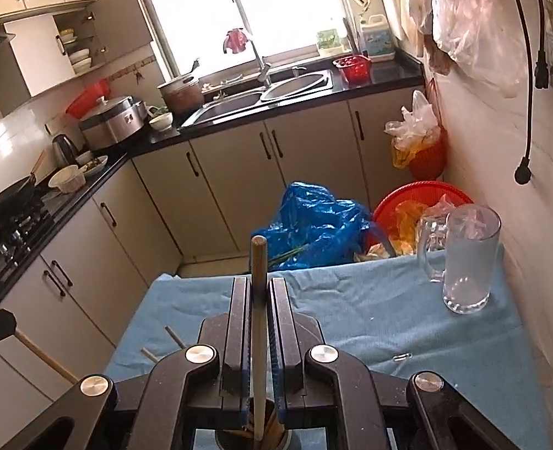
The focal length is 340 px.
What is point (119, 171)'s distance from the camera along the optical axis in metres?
1.48

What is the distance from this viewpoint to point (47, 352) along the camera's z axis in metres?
0.94

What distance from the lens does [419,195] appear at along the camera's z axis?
0.90 metres

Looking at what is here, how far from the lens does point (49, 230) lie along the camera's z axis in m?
1.03

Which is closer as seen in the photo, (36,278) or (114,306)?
(36,278)

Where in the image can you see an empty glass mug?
[469, 264]

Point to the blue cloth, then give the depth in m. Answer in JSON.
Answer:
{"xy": [358, 315], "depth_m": 0.519}

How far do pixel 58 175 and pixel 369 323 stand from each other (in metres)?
1.61

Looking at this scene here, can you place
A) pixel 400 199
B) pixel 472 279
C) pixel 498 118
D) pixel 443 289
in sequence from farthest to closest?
pixel 400 199
pixel 498 118
pixel 443 289
pixel 472 279

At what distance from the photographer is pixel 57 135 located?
156.7 centimetres

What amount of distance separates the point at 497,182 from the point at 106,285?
4.759 ft

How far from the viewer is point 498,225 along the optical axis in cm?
37.4

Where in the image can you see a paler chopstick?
[258,304]

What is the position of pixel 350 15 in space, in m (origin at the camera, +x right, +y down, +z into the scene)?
(0.402, -1.071, 1.484)

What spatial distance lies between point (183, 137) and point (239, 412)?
1533 millimetres

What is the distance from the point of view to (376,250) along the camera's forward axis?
84.2 cm

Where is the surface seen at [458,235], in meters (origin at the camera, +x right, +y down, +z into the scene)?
(0.236, 0.017, 0.394)

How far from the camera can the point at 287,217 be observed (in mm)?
1019

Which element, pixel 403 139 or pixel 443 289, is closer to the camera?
pixel 443 289

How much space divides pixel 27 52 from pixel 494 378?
76.80 inches
